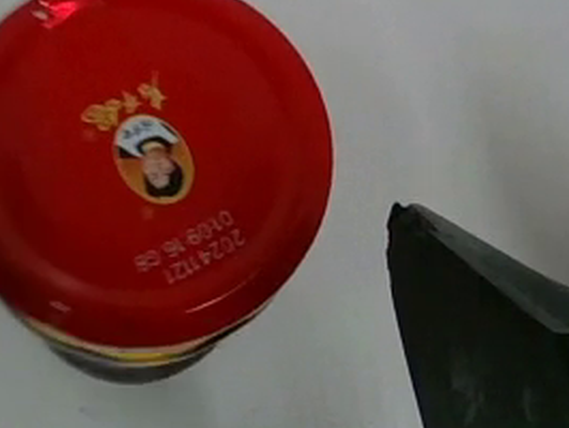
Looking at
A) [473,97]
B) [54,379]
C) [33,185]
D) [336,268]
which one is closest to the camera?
[33,185]

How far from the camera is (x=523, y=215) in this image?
292 millimetres

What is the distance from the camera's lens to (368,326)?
0.27 meters

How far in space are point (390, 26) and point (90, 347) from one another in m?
0.20

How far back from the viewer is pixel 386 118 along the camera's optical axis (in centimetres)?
29.2

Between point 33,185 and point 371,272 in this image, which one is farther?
point 371,272

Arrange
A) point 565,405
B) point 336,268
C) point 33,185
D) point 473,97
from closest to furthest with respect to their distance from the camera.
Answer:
point 565,405
point 33,185
point 336,268
point 473,97

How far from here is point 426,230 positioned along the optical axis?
0.14 m

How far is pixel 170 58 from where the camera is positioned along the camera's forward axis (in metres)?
0.14

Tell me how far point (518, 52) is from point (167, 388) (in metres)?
0.17

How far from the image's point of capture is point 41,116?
13.3 cm

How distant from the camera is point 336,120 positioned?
0.946ft

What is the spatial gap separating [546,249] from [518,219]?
0.01 m

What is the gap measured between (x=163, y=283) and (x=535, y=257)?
0.612 feet

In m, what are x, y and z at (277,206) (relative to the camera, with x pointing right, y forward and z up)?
(-0.001, 0.137, 0.001)

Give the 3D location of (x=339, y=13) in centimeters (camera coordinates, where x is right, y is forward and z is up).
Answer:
(1.9, 29.8, 7.1)

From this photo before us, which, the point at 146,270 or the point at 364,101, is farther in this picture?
the point at 364,101

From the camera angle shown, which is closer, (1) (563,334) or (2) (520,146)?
(1) (563,334)

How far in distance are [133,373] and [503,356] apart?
0.16 meters

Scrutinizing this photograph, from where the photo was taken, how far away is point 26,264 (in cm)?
12.8

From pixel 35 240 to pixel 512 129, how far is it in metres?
0.21

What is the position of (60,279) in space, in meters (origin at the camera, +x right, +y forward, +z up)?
(-0.034, 0.128, -0.010)

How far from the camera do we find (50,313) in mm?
129
